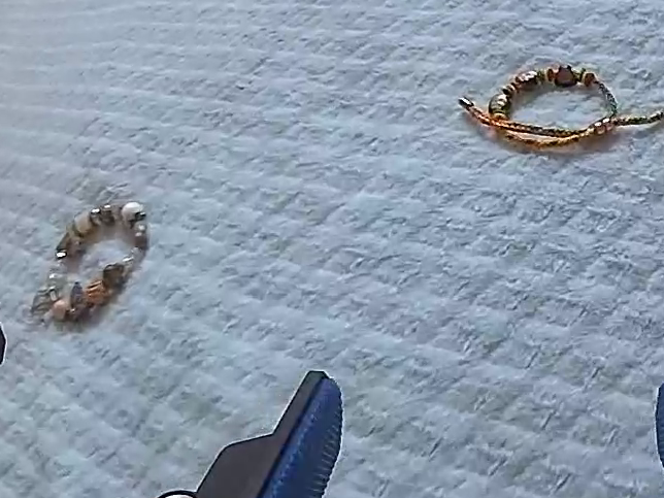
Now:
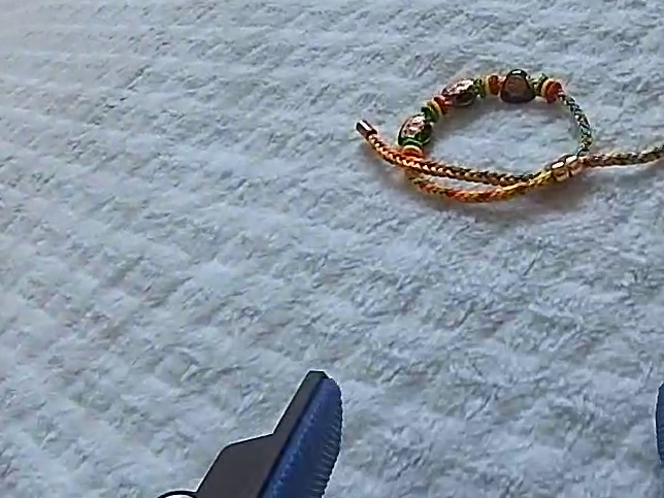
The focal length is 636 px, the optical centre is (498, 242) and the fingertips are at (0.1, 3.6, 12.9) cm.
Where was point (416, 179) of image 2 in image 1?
[505, 133]
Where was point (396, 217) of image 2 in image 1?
[494, 158]
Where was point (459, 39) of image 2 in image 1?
[520, 44]
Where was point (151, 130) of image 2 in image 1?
[286, 104]
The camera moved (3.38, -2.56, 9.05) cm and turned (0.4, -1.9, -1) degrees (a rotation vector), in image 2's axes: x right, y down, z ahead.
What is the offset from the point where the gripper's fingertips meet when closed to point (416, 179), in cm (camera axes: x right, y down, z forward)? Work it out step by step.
In image 1: (505, 133)
Lens distortion: small
Corrected for the turn = (505, 133) rotated by (-0.4, 1.9, 1) degrees = (528, 138)
Parallax in x = 528 - 416 = 112 px
Pixels from centre = 528 - 498 = 30 px
Depth = (focal length * move right - pixels from centre * move ahead) / parallax = (636 * 3.38 - 30 * 9.05) / 112 = (2149.68 - 271.5) / 112 = 1878.18 / 112 = 16.8 cm
Right of the camera = (x - centre x) * depth / focal length = (416 - 498) * 16.8 / 636 = -2.2 cm
Down from the camera = (y - centre y) * depth / focal length = (179 - 242) * 16.8 / 636 = -1.7 cm
Offset = (right, down, depth) - fingertips = (-2.2, -1.7, 16.8) - (0.1, 3.6, 12.9) = (-2.3, -5.3, 3.9) cm
Between the fingers? no
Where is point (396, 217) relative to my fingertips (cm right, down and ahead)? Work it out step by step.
In image 1: (494, 158)
Lens distortion: small
Corrected for the turn = (494, 158) rotated by (-0.4, 1.9, 1) degrees = (517, 163)
Parallax in x = 517 - 396 = 121 px
Pixels from centre = 517 - 498 = 19 px
Depth = (focal length * move right - pixels from centre * move ahead) / parallax = (636 * 3.38 - 19 * 9.05) / 121 = (2149.68 - 171.95) / 121 = 1977.73 / 121 = 16.3 cm
Right of the camera = (x - centre x) * depth / focal length = (396 - 498) * 16.3 / 636 = -2.6 cm
Down from the camera = (y - centre y) * depth / focal length = (217 - 242) * 16.3 / 636 = -0.6 cm
Offset = (right, down, depth) - fingertips = (-2.6, -0.6, 16.3) - (0.1, 3.6, 12.9) = (-2.7, -4.2, 3.4) cm
Between the fingers? no
